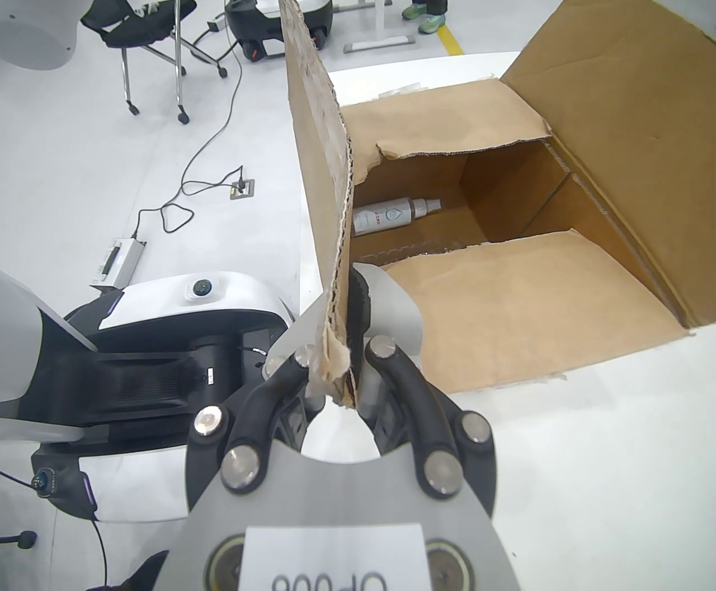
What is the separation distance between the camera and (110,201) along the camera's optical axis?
1355 mm

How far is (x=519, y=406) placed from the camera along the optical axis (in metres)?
0.292

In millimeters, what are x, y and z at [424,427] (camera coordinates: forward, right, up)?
(66, 19, -35)

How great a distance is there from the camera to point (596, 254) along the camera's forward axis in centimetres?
20.3

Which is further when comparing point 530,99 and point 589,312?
point 530,99

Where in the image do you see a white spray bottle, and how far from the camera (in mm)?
(391,213), 373 mm

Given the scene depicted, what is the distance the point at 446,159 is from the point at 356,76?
0.379 metres

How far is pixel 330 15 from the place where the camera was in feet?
5.413

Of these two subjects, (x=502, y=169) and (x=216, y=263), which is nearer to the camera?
(x=502, y=169)

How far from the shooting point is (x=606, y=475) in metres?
0.252

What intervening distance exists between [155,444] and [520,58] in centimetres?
90.1

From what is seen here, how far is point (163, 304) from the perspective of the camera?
27.32 inches

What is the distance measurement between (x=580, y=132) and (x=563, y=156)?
2.2 cm

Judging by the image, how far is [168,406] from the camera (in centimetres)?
66.4

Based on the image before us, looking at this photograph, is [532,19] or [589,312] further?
[532,19]

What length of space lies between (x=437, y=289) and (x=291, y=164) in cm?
134.2

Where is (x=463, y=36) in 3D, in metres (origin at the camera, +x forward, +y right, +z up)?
(1.692, 0.798, 1.705)

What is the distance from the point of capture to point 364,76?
590mm
